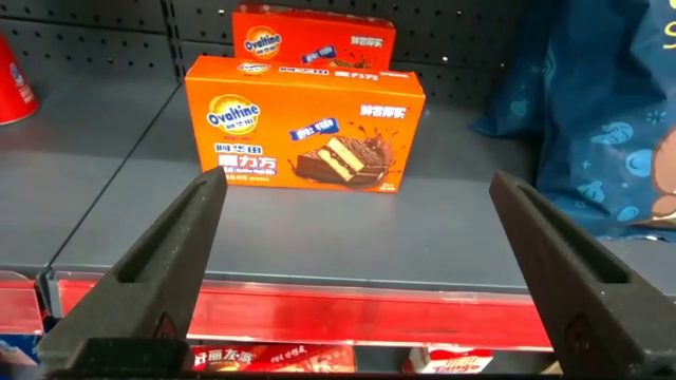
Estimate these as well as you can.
distance from camera to the surface at (618, 171) in centimetres?
Answer:
26.7 cm
the camera and the orange box located at (306, 126) more than 50 cm apart? Answer yes or no.
Answer:
no
Out of the surface at (92, 101) and the surface at (655, 305), which one is the farther away?
Answer:
the surface at (92, 101)
How far from the orange box located at (306, 126) is the surface at (92, 101) in centimetres?
Answer:
28.1 cm
